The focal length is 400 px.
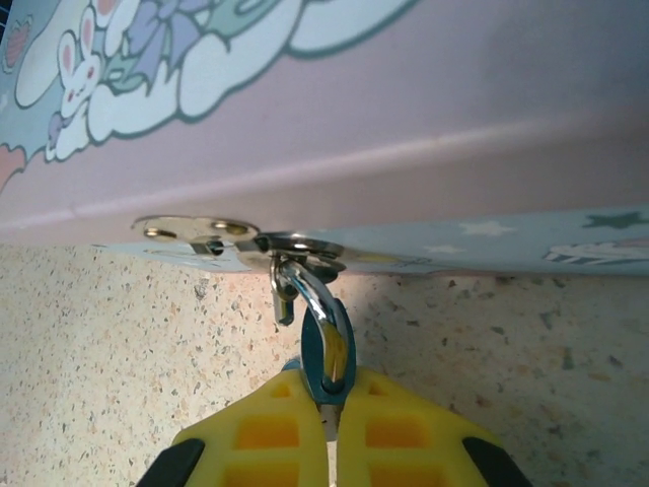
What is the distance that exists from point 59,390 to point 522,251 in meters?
0.235

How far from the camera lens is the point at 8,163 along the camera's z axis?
0.080m

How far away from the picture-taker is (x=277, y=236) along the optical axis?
0.067 m

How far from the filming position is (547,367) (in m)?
0.083

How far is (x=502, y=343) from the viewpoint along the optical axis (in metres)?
0.089

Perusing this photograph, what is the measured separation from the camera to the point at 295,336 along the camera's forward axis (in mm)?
123

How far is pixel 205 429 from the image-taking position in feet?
0.218

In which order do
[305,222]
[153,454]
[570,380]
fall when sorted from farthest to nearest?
[153,454] > [570,380] > [305,222]

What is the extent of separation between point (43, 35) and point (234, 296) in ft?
0.298

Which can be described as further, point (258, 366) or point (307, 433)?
point (258, 366)

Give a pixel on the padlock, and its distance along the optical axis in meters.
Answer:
[330, 355], 0.079 meters

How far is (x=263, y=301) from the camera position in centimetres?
13.4

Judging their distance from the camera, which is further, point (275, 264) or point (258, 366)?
point (258, 366)

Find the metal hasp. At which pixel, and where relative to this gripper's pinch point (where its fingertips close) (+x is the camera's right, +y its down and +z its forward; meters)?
[253, 241], offset (-0.014, -0.036, -0.022)

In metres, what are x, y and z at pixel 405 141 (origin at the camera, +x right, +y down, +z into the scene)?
(0.007, -0.009, 0.034)

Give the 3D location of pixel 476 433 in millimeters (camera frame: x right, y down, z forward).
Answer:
(24, 30, 64)

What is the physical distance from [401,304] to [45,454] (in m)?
0.209

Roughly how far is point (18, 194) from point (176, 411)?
10.4 cm

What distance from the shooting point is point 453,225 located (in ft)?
0.176
